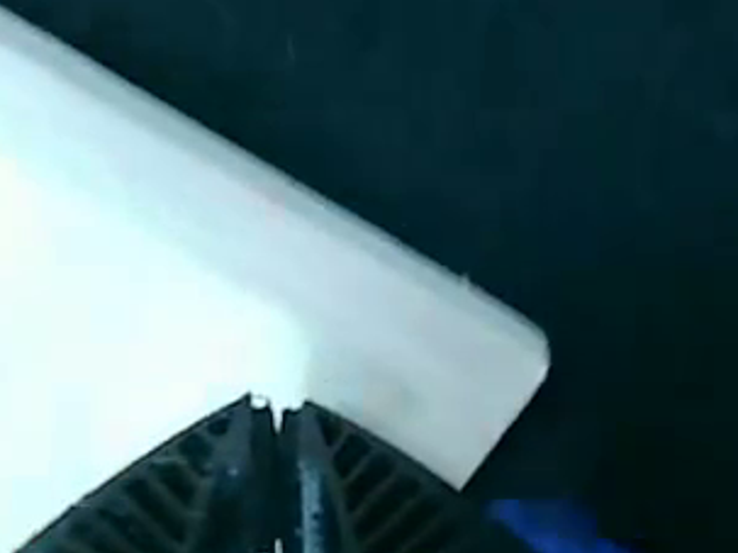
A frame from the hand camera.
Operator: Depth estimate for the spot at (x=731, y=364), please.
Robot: 133 mm or so.
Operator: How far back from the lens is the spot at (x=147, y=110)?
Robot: I'd say 120 mm.
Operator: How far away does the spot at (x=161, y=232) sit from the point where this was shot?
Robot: Roughly 124 mm.
